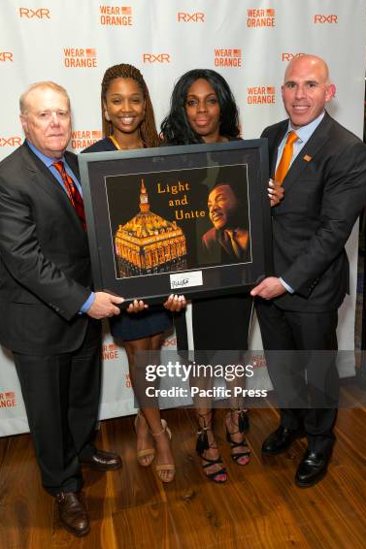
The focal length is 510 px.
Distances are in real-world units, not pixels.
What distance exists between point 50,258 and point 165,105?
1300mm

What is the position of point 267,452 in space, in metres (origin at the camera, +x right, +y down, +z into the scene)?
(0.44, 0.92, 2.64)

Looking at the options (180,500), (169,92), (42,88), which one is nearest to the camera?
(42,88)

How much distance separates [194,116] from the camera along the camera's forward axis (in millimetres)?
2253

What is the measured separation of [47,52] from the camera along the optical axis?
2622 millimetres

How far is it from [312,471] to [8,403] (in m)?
1.74

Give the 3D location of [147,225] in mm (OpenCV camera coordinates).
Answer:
(-140, -191, 1998)

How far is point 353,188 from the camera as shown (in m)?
2.09

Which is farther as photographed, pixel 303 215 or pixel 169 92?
pixel 169 92

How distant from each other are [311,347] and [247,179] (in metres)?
0.85

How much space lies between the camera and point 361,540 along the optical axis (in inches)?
80.9

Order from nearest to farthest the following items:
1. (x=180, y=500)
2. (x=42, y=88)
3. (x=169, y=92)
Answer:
(x=42, y=88), (x=180, y=500), (x=169, y=92)

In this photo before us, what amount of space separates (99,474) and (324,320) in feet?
4.45

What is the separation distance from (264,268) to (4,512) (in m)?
1.62

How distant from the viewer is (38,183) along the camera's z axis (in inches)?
74.2

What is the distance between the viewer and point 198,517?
2223mm

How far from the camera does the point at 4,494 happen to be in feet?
8.09

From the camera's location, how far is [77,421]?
8.10 feet

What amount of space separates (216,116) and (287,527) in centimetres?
179

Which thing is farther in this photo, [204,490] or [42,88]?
[204,490]

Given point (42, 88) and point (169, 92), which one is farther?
point (169, 92)

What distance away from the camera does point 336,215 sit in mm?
2097

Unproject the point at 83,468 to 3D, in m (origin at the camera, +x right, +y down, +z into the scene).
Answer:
(-0.51, 1.00, 2.63)
